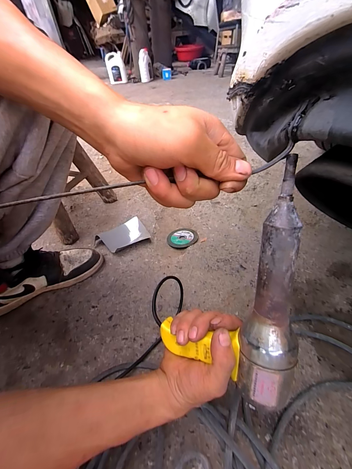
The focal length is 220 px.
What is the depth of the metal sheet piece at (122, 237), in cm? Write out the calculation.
Endpoints: (95, 242), (140, 220)
Actual size ~ 13.6 cm
Apparent size = sqrt((140 - 95)**2 + (242 - 220)**2) = 50 px
Depth = focal length * actual size / apparent size = 220 * 13.6 / 50 = 59.8 cm
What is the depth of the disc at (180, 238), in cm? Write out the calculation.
Endpoints: (167, 242), (198, 234)
Actual size ~ 8.9 cm
Apparent size = sqrt((198 - 167)**2 + (242 - 234)**2) = 32 px
Depth = focal length * actual size / apparent size = 220 * 8.9 / 32 = 61.2 cm
